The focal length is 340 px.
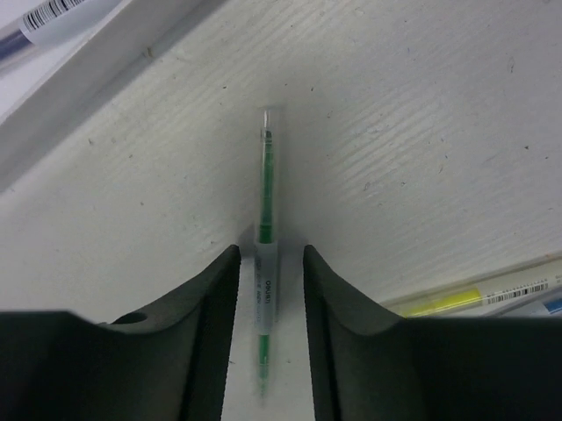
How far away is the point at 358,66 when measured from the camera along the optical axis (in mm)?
121

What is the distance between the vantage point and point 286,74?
123 millimetres

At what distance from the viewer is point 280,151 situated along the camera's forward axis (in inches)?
5.28

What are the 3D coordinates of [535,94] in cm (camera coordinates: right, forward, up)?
(9.0, 12.2, 4.3)

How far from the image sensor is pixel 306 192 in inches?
5.51

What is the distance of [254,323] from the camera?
16.7cm

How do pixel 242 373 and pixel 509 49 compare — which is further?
pixel 242 373

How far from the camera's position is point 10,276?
163 mm

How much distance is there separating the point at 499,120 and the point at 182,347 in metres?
0.13

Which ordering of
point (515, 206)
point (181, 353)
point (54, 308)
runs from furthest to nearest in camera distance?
point (54, 308) > point (515, 206) > point (181, 353)

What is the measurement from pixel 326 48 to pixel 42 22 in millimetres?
99

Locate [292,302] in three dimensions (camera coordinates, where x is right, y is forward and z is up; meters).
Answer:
(0.003, 0.161, -0.042)

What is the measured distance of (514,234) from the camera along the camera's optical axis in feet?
0.47

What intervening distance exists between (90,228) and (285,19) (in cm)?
11.8

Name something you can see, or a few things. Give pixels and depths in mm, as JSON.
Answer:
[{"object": "thin green pen", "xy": [266, 219], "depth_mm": 142}]

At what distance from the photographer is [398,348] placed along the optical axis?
0.135ft

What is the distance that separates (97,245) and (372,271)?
125mm

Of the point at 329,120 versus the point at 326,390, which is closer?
the point at 326,390
